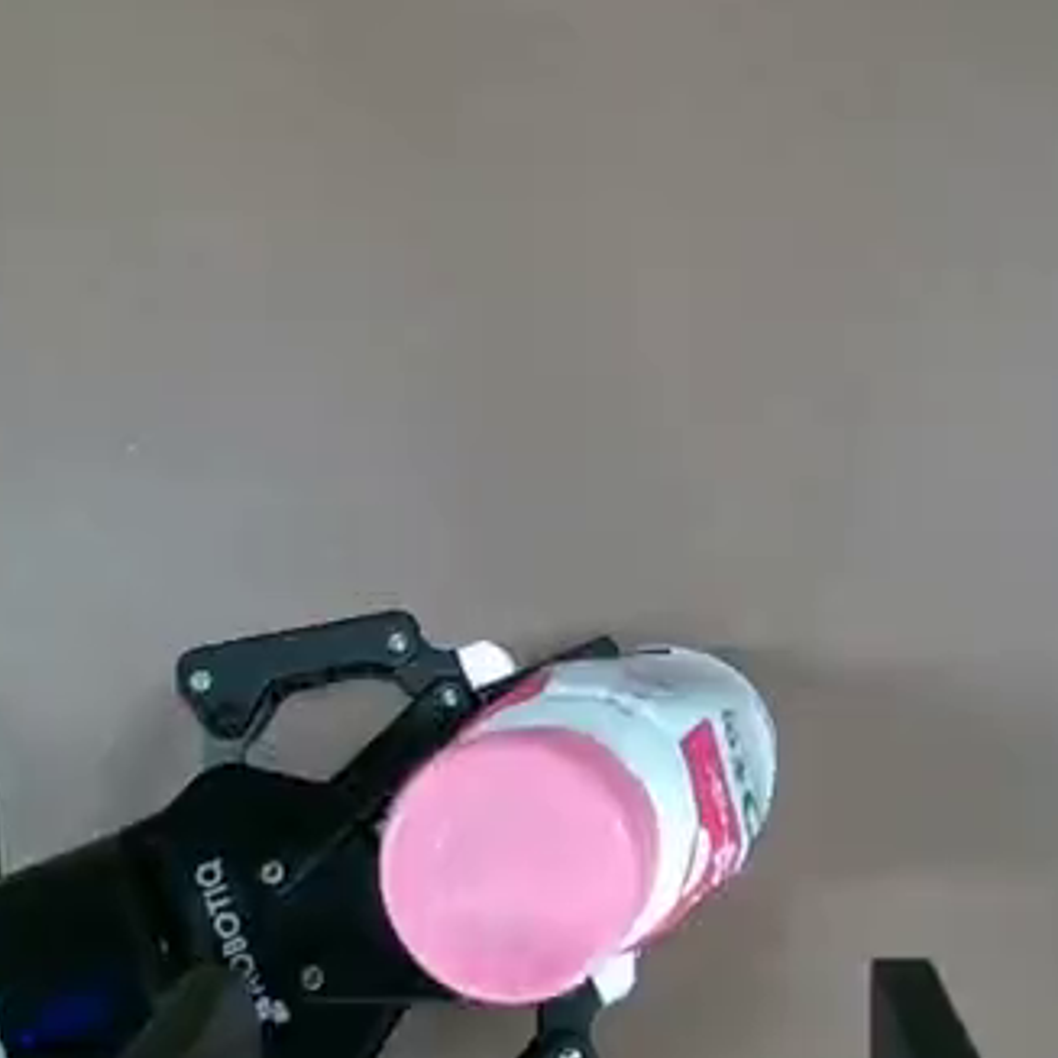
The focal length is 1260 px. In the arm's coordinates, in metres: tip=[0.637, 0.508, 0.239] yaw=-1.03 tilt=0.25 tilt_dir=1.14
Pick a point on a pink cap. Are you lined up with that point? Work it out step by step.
Pink cap: at (519, 852)
Spot straight below the gripper: (612, 937)
Gap right in the picture ≈ -0.013 m
Gap up in the picture ≈ 0.013 m
Picture right, in the arm's axes = (cos(yaw), sin(yaw)) = (cos(-1.03), sin(-1.03)) = (0.515, -0.857)
Picture up, in the arm's axes = (-sin(yaw), cos(yaw)) = (0.857, 0.515)
Move = gap right × picture right + gap up × picture up = -0.013 × (0.515, -0.857) + 0.013 × (0.857, 0.515) = (0.004, 0.018) m
Target = tip + move = (0.637, 0.508) + (0.004, 0.018) = (0.641, 0.526) m
Length of the move = √(0.004² + 0.018²) = 0.018 m
Lined up (within 0.02 m)? 0.018 < 0.02, so yes
